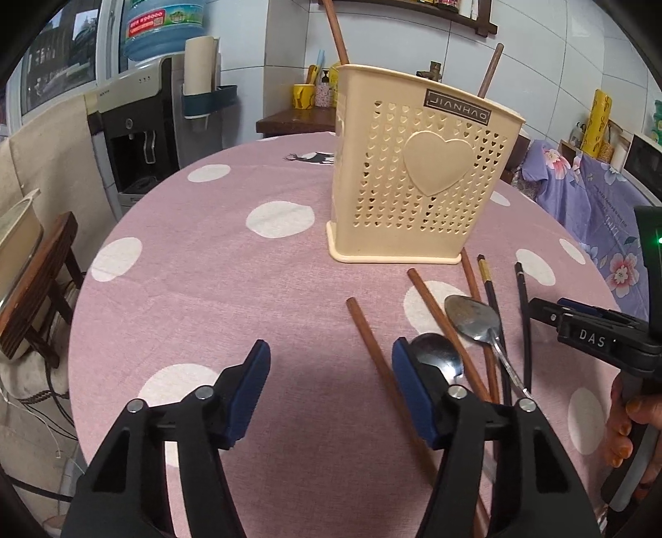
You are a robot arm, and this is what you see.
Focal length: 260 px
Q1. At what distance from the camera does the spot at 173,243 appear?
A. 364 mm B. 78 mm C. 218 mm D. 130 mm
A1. C

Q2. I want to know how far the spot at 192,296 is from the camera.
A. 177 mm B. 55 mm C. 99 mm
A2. A

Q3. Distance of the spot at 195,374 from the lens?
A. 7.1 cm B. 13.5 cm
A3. B

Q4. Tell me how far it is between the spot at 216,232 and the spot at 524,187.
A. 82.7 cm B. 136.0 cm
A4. A

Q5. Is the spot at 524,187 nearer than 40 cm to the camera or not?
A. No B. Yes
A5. A

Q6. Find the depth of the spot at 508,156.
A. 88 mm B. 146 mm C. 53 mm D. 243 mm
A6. B

